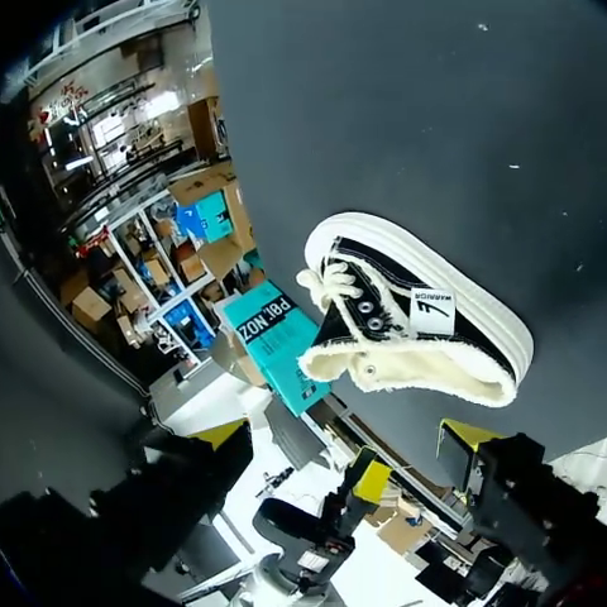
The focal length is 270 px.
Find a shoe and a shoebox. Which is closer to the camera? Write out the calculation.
Shoe: pixel (409, 323), depth ≈ 18.9 cm
Shoebox: pixel (275, 331), depth ≈ 56.5 cm
Compare the depths: 18.9 < 56.5
Closer: shoe
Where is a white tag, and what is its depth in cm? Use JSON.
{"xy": [431, 306], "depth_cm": 19.0}
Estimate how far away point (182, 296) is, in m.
2.598
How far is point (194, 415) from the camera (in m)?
3.331
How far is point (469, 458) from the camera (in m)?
0.073
